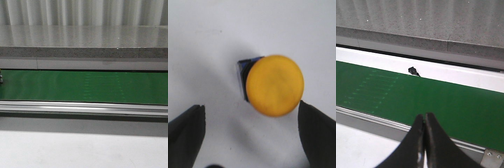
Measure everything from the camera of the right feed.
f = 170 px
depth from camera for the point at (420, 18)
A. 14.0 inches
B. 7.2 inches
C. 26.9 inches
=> C.
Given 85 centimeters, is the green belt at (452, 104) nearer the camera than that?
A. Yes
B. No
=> A.
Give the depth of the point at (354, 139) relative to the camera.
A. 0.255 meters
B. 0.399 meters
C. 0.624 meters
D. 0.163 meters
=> B.
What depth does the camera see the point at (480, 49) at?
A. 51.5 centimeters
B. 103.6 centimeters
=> A.
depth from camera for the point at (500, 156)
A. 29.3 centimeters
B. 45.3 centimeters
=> A.
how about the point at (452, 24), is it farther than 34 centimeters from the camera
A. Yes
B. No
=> A.
